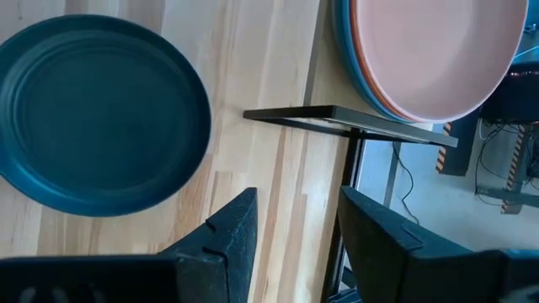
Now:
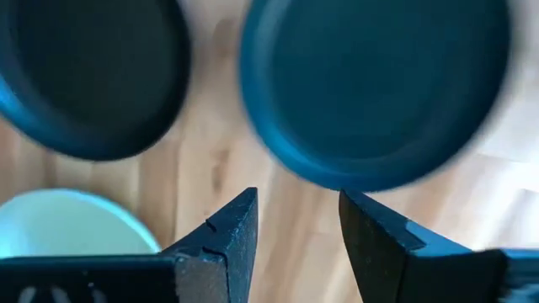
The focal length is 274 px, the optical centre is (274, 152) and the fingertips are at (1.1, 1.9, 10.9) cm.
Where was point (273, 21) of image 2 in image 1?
[19, 71]
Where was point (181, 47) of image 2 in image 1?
out of view
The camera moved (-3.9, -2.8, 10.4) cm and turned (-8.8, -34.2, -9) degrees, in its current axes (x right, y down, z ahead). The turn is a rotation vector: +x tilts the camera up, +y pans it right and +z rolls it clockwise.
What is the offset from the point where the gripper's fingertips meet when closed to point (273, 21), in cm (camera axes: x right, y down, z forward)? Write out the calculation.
Same point in image 1: (19, 71)
Lens distortion: too large to triangulate
Depth by eye ~ 20.4 cm
Right of the camera = (x - centre x) * depth / focal length = (273 - 274) * 20.4 / 274 = -0.1 cm
Down from the camera = (y - centre y) * depth / focal length = (21 - 152) * 20.4 / 274 = -9.8 cm
Offset = (right, down, depth) - fingertips = (-0.1, -9.8, 20.4) - (1.1, 1.9, 10.9) = (-1.2, -11.7, 9.5) cm
Would the fingertips close on that exact spot? no
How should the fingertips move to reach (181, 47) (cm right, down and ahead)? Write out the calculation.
Same point in image 1: out of view, so can't triangulate
Depth by eye ~ 22.1 cm
Right of the camera ~ -7.6 cm
Down from the camera ~ -8.6 cm
Offset = (right, down, depth) - fingertips = (-7.6, -8.6, 22.1) - (1.1, 1.9, 10.9) = (-8.7, -10.5, 11.2) cm
Would the fingertips close on that exact spot? no
